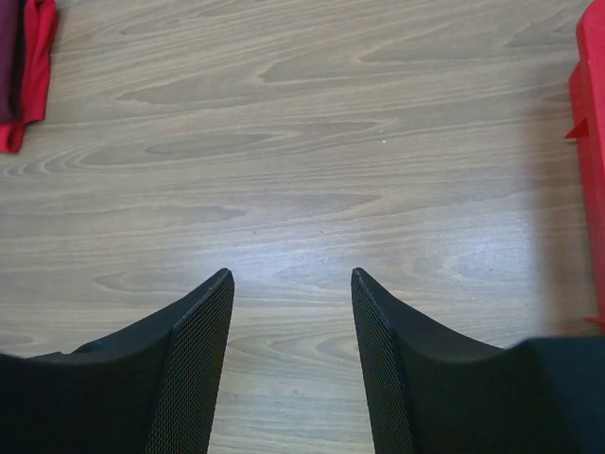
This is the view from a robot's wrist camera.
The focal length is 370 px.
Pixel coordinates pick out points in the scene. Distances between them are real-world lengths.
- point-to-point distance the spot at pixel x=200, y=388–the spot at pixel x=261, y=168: 11.7 inches
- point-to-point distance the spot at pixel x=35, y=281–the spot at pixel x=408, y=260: 16.9 inches
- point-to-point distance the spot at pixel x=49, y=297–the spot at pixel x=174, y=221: 7.2 inches
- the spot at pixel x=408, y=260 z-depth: 12.8 inches
